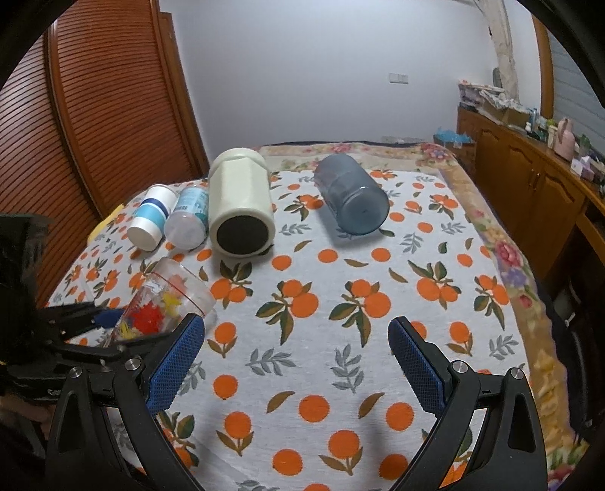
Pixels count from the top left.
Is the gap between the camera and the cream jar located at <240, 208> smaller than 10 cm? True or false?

False.

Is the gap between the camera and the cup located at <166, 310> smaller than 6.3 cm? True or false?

False.

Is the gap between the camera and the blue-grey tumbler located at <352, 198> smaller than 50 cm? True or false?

True.

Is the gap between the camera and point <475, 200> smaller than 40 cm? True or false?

False.

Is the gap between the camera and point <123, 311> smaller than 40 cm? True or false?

True.

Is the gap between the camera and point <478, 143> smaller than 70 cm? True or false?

False.

